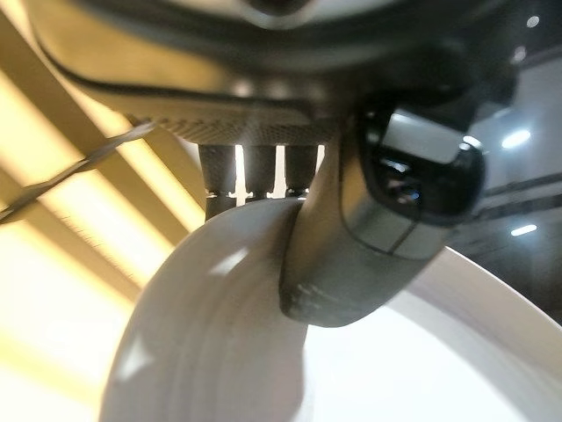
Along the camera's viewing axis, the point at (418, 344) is 135 millimeters out.
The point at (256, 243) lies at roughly 99 millimeters from the camera.
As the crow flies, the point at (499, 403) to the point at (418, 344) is 47 millimeters.
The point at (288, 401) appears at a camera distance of 108 millimeters.
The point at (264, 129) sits 69 millimeters from the camera.
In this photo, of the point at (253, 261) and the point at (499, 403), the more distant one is the point at (499, 403).
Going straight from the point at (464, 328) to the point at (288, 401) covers 98 millimeters.
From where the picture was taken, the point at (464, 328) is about 140 millimeters away.
